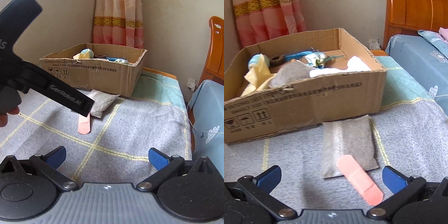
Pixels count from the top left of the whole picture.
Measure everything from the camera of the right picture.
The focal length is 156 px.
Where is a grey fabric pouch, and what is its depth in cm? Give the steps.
Pixel: (348, 144)
Endpoints: (322, 151), (374, 142)
Size in pixels = sqrt((374 - 322)^2 + (151 - 142)^2) = 53 px
Physical size ≈ 6.4 cm
Depth = focal length * physical size / size in pixels = 156 * 6.4 / 53 = 18.8 cm
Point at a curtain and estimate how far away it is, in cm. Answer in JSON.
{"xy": [267, 13], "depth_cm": 51.2}
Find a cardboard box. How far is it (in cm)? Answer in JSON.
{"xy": [300, 103], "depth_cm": 18.0}
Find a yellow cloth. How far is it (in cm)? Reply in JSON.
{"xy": [259, 78], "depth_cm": 25.2}
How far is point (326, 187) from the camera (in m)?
0.17
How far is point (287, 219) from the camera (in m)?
0.05
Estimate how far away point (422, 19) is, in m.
0.76
